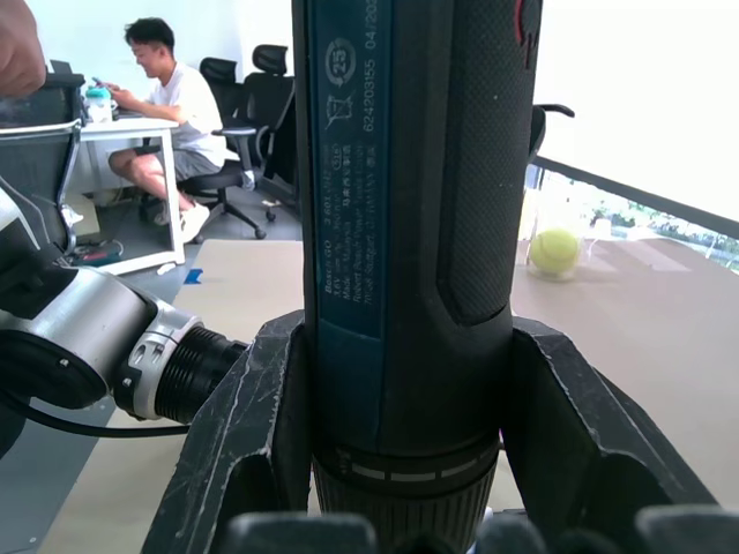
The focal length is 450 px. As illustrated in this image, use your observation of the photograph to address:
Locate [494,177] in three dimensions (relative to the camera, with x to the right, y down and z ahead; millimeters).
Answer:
(18, -13, 64)

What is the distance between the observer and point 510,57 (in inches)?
2.38

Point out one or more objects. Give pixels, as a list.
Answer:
- desk (110,133)
- person (173,115)

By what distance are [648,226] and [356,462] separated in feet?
3.864

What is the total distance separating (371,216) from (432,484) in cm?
4.7

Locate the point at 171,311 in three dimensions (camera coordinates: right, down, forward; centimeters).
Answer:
(-12.1, 2.4, 27.4)

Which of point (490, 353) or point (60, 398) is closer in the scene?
point (490, 353)

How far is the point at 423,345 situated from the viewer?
69 mm

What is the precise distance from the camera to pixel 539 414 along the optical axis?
0.231ft

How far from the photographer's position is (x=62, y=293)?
0.835ft

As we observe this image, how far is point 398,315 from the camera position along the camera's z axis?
6.7cm

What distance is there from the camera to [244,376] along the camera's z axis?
0.221 ft

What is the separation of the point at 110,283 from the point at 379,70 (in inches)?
10.40

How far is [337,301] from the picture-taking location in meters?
0.071

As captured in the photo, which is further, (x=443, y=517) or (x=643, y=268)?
(x=643, y=268)

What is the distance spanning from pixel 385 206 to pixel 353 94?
1.5 centimetres

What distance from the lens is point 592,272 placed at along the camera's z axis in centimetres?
64.5

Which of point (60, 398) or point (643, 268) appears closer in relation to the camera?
point (60, 398)
